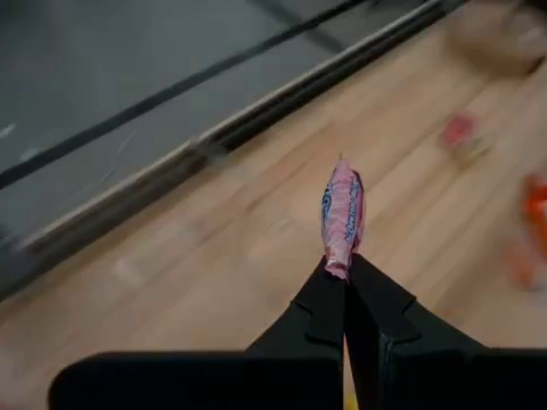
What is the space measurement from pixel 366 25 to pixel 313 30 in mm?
316

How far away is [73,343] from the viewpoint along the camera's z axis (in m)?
0.287

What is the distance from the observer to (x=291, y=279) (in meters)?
0.318

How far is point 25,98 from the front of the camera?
167.4 centimetres

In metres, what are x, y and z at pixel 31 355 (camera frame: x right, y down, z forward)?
(-0.177, 0.111, 0.282)

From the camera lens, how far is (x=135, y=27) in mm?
1985

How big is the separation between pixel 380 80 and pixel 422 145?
117 millimetres

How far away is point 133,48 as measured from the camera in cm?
188.7

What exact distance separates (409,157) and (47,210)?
4.405 feet

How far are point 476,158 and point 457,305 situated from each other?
0.182 metres

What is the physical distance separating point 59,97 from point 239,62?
82.1 cm

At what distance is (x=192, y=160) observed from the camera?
37.0cm

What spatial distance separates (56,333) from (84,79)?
1751 mm

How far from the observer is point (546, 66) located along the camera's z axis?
19.63 inches

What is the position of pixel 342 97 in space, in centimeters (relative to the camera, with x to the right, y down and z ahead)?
(8.5, -13.2, 45.0)

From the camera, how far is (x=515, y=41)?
1.552 ft

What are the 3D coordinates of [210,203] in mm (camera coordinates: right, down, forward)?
(-60, -2, 360)

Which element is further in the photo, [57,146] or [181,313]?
[57,146]

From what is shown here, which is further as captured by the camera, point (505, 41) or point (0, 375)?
point (505, 41)

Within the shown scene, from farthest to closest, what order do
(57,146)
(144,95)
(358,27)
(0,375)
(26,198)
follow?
(358,27)
(144,95)
(57,146)
(26,198)
(0,375)

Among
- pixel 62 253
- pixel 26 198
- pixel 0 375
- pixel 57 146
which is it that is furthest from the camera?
pixel 57 146

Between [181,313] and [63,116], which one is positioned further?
[63,116]

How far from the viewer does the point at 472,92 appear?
462mm
